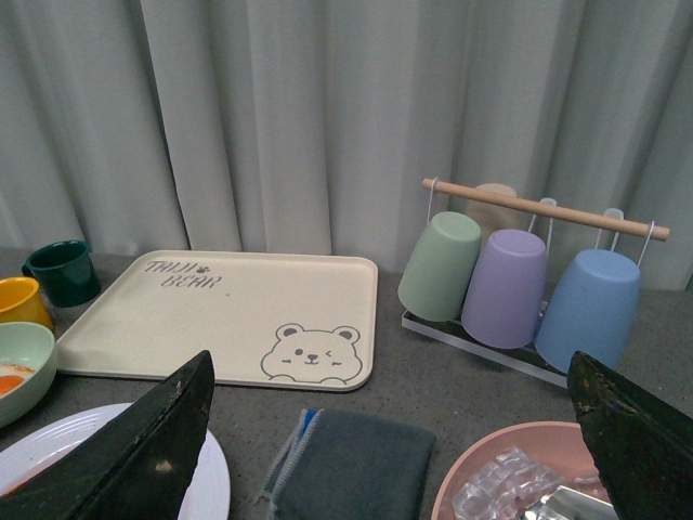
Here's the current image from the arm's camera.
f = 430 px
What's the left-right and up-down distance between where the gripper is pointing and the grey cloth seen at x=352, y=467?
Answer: Correction is 0.1 inches to the left and 10.4 inches down.
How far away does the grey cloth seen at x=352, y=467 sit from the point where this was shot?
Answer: 14.4 inches or so.
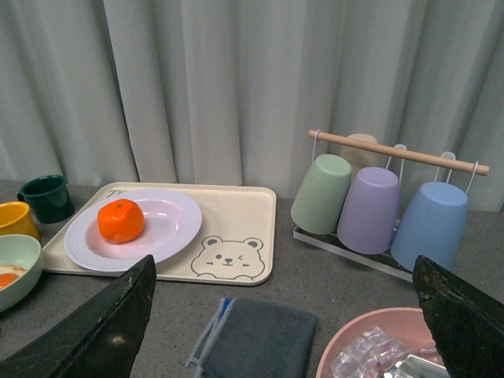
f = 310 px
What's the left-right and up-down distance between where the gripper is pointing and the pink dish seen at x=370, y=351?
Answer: Correction is 4.1 inches to the right and 8.1 inches down.
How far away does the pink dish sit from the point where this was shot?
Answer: 11.5 inches or so.
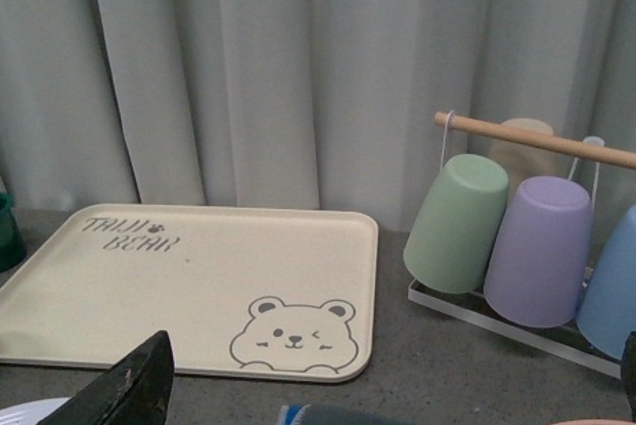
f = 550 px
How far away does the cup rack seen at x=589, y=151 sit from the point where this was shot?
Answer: 18.8 inches or so.
